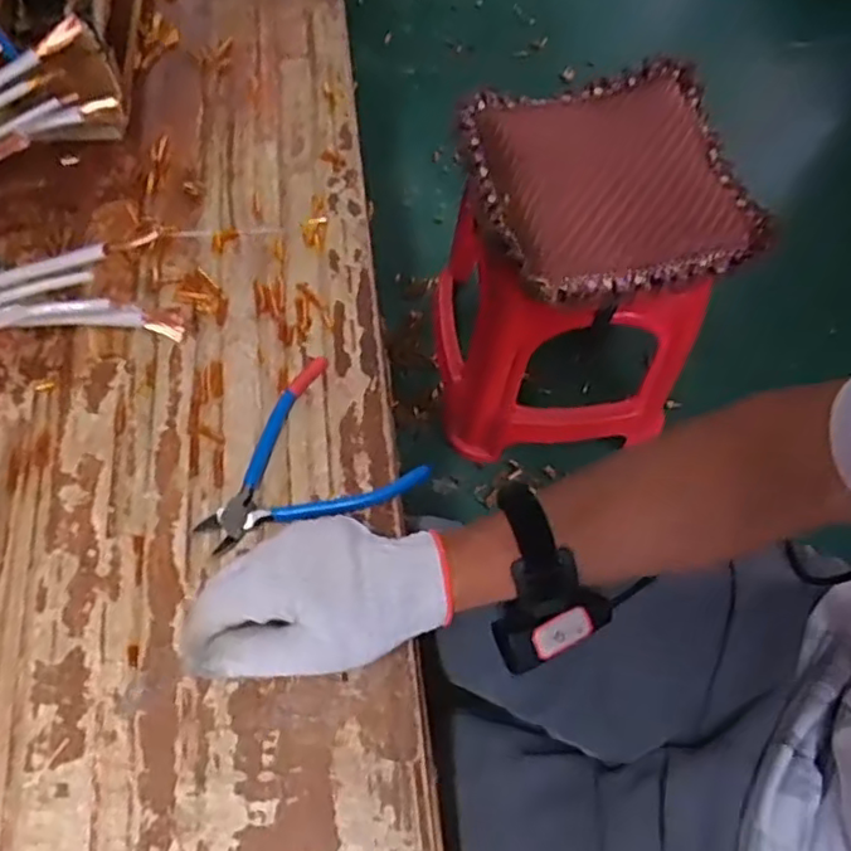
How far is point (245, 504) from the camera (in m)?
0.49
